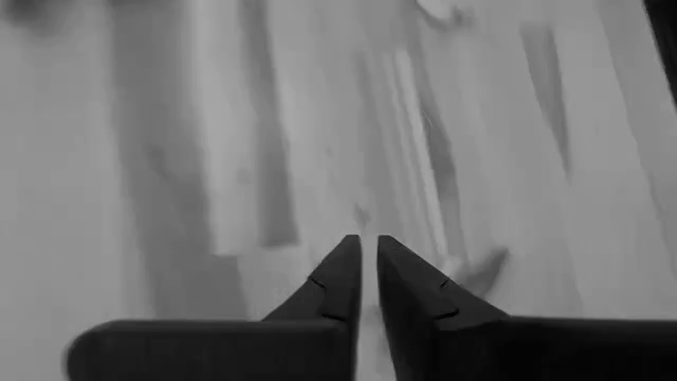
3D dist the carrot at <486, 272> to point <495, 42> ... 16.3 cm.
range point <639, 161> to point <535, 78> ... 10.5 cm.
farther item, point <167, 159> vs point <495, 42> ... Point <495, 42>.
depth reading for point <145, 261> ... 16.9 cm.
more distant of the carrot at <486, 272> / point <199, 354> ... The carrot at <486, 272>.
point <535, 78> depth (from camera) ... 24.8 cm.
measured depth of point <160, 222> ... 17.3 cm.
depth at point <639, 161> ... 25.9 cm.
